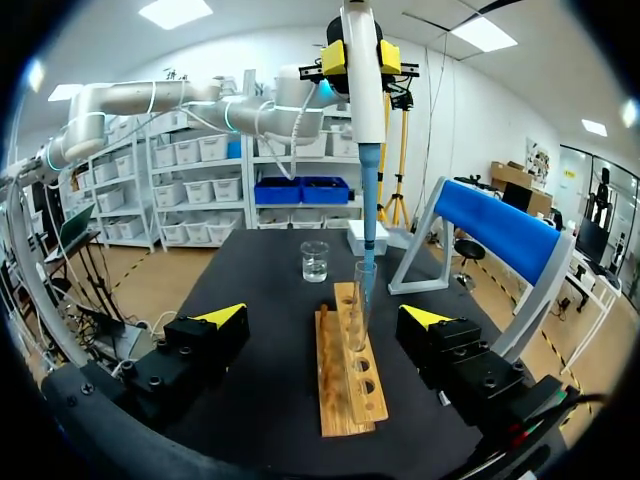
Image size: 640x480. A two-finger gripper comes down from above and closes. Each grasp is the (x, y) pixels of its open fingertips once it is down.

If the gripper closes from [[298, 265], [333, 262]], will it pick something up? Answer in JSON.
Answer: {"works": true}

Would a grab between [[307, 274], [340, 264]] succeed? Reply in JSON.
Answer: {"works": false, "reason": "misses"}

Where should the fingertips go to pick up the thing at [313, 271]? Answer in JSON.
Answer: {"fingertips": [[297, 257], [332, 258]]}

